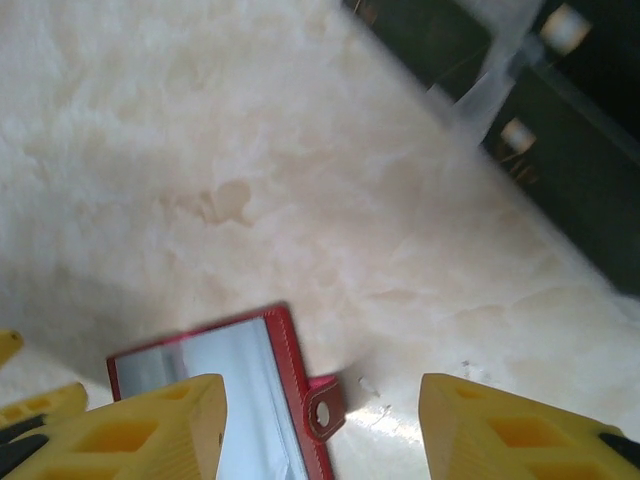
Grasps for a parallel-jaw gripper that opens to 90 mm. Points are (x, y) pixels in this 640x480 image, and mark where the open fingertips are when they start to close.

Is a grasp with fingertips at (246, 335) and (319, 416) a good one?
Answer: No

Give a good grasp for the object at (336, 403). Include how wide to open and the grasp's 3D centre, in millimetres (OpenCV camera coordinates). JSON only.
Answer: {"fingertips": [[295, 399], [389, 395]], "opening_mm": 50, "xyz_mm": [9, 73, 187]}

